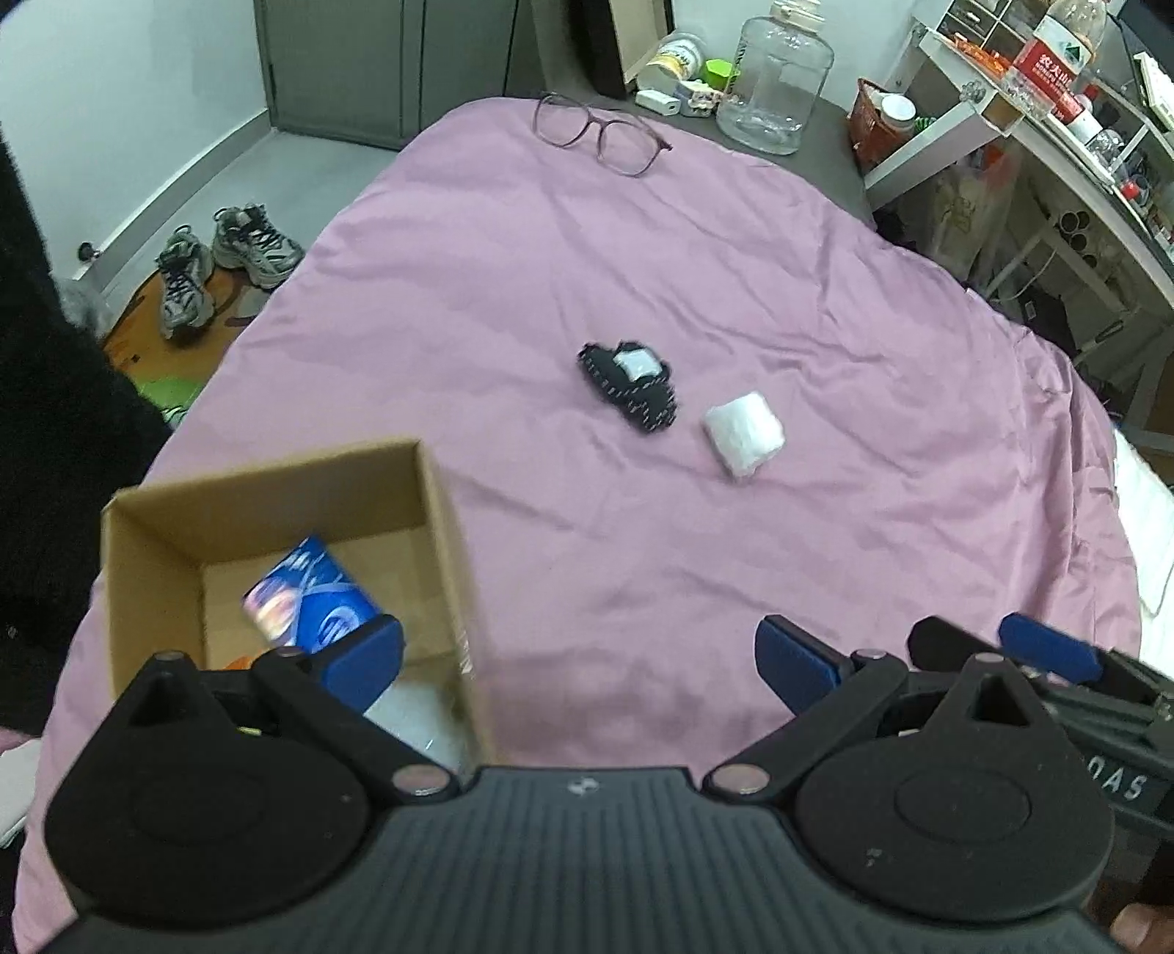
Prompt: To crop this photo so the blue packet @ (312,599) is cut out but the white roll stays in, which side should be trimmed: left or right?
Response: Left.

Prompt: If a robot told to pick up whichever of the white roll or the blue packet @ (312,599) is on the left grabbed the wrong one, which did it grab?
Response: The white roll.

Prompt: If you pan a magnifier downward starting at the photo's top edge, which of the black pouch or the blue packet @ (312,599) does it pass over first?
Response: The black pouch.

